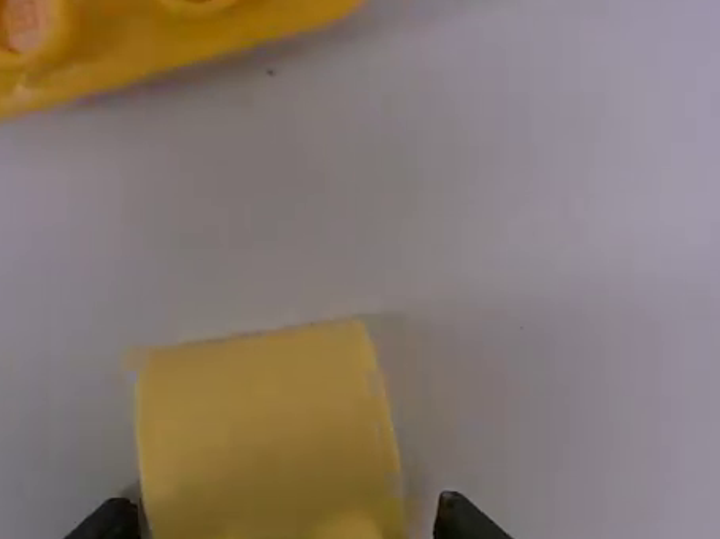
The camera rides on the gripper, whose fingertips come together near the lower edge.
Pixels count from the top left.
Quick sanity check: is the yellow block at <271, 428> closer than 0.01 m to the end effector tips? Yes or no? No
